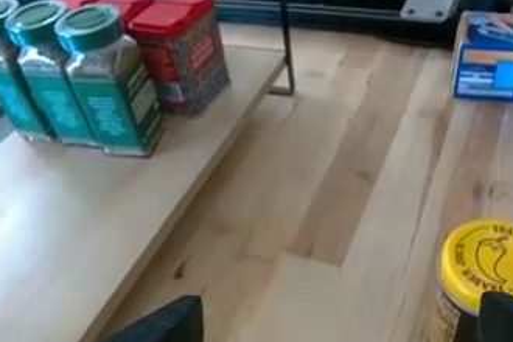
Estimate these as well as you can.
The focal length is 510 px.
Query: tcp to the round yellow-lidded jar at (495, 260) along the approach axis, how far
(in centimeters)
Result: approx. 11.0 centimeters
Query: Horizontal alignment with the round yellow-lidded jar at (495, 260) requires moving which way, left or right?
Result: right
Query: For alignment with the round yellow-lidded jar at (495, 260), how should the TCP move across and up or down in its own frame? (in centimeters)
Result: right by 8.1 centimeters, down by 3.4 centimeters
